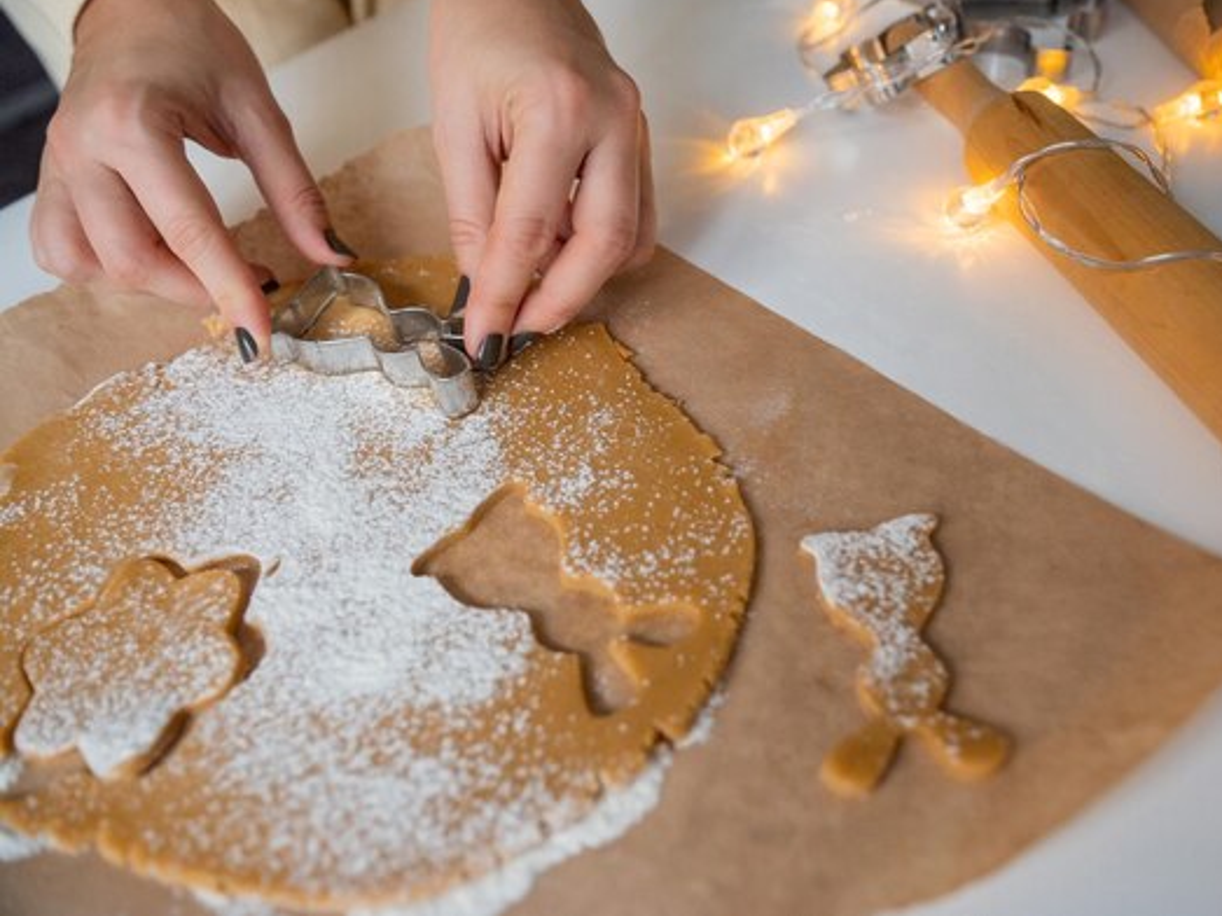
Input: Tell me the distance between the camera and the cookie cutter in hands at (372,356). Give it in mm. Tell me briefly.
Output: 483 millimetres.
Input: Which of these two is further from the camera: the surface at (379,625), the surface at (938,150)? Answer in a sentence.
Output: It's the surface at (938,150).
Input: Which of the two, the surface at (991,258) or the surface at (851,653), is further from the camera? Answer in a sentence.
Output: It's the surface at (991,258).
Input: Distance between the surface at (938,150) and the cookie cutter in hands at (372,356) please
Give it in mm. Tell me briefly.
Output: Roughly 232 millimetres.
